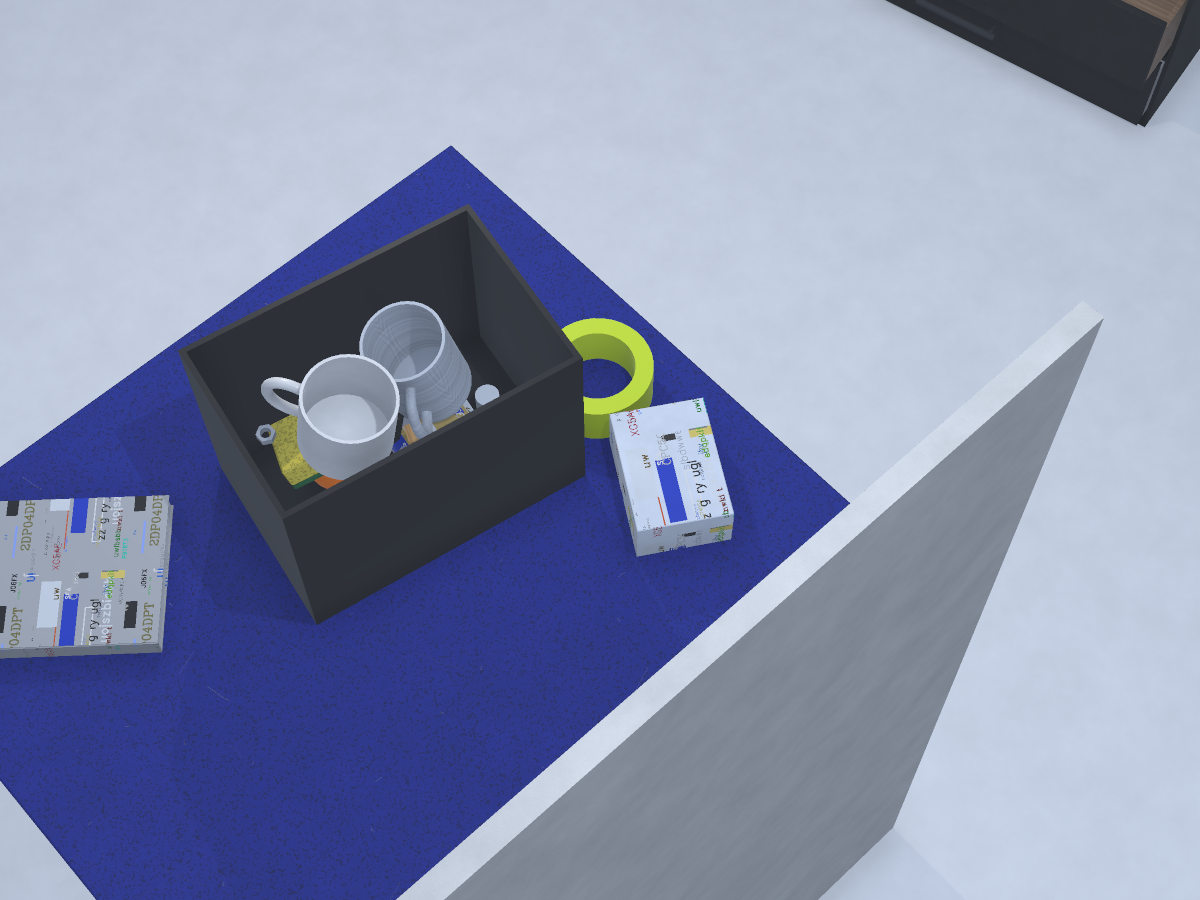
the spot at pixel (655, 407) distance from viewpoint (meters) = 1.87
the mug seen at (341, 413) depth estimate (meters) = 1.74
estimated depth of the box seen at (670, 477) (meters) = 1.83
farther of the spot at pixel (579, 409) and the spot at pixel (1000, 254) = spot at pixel (1000, 254)
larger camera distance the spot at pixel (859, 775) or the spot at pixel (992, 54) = spot at pixel (992, 54)
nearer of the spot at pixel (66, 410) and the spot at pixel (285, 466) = spot at pixel (285, 466)
